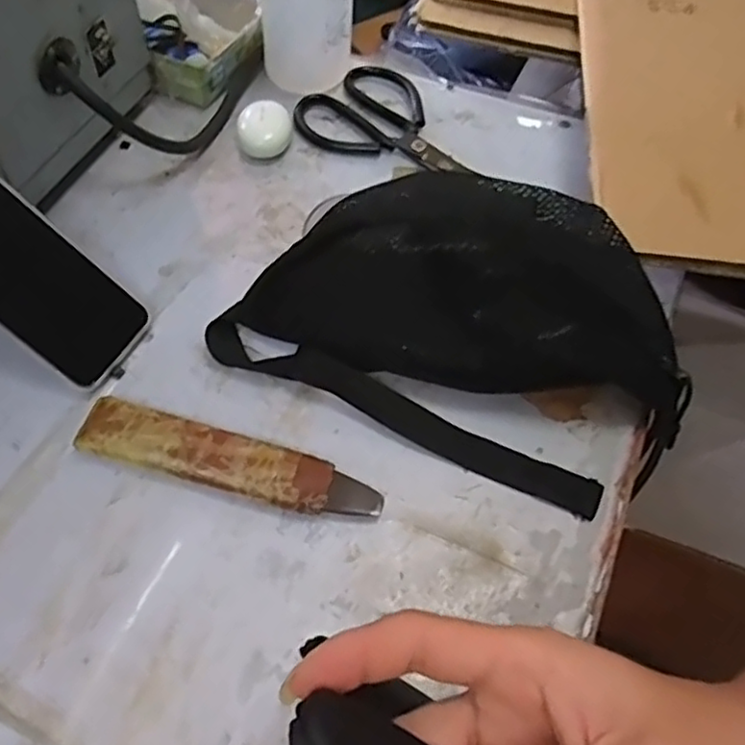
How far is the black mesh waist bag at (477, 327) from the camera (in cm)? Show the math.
Opposite edges: (271, 263), (677, 438)
Actual span: about 27.4 cm
Span in the image = sqrt((677 - 271)^2 + (438 - 263)^2) = 442 px
Focal length: about 670 px
Depth = focal length * actual span / span in the image = 670 * 27.4 / 442 = 41.5 cm
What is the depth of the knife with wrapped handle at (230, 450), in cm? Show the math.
Opposite edges: (85, 420), (384, 506)
Actual span: about 19.0 cm
Span in the image = sqrt((384 - 85)^2 + (506 - 420)^2) = 311 px
Depth = focal length * actual span / span in the image = 670 * 19.0 / 311 = 40.9 cm
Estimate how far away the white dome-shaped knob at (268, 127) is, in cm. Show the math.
Opposite edges: (264, 99), (264, 161)
Actual span: about 5.2 cm
Span in the image = 161 - 99 = 62 px
Depth = focal length * actual span / span in the image = 670 * 5.2 / 62 = 56.2 cm
